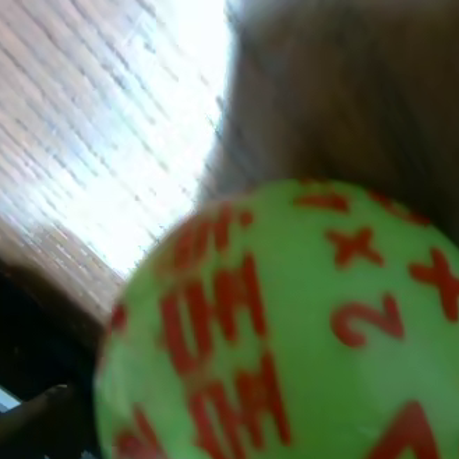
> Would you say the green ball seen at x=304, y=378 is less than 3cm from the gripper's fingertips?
Nope
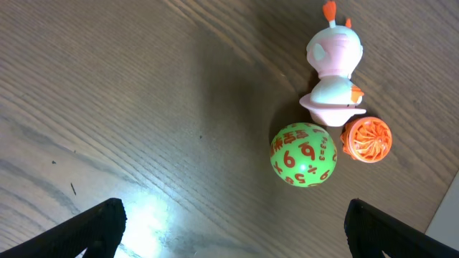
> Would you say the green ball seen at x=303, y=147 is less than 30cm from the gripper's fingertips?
Yep
